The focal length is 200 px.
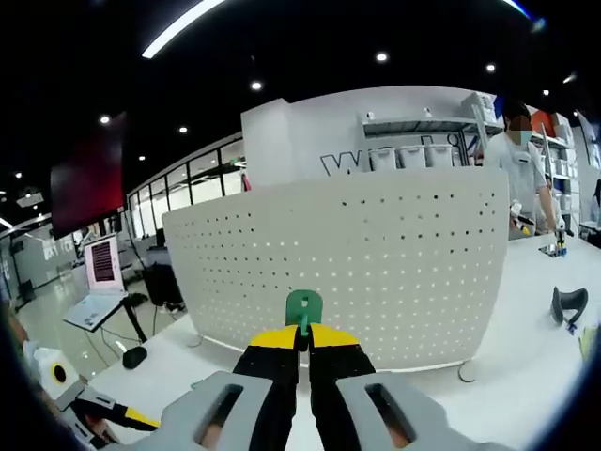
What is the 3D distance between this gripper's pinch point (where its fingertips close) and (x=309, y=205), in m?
0.181

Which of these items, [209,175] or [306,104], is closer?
[306,104]

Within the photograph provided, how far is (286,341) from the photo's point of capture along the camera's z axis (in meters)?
0.083

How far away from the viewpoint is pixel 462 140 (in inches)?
73.33

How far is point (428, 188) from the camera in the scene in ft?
0.729

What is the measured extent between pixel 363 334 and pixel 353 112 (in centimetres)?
280.2

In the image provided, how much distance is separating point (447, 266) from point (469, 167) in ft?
0.479

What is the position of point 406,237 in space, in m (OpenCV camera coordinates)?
(0.140, 0.007, 0.247)

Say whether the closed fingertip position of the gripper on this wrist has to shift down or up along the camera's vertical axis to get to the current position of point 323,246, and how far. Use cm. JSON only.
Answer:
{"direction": "up", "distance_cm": 3.4}

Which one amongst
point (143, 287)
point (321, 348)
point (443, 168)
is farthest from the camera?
point (143, 287)

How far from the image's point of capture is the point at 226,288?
14.98 inches

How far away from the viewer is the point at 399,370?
29.3 cm

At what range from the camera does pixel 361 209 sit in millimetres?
260

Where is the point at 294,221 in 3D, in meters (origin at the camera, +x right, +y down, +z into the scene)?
(-0.014, -0.016, 0.296)

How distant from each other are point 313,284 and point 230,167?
3.846 meters

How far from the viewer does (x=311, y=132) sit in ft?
8.453

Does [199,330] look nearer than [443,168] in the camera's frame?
No

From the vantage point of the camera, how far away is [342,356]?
0.070 metres

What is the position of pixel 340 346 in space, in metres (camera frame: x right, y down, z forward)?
(0.017, 0.052, 0.079)

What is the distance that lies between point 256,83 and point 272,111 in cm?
56.2

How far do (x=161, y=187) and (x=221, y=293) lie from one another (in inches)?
217.98

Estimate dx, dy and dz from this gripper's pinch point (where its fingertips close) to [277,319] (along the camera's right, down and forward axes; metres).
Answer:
(-0.061, 0.114, 0.226)

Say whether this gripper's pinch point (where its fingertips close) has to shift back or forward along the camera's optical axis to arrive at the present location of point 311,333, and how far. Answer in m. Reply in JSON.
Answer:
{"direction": "back", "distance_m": 0.028}

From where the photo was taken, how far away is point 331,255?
0.288 meters

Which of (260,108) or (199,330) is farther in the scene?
(260,108)

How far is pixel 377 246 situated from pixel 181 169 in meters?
5.151

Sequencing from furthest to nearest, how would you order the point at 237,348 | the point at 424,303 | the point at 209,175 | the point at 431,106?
the point at 209,175, the point at 431,106, the point at 237,348, the point at 424,303
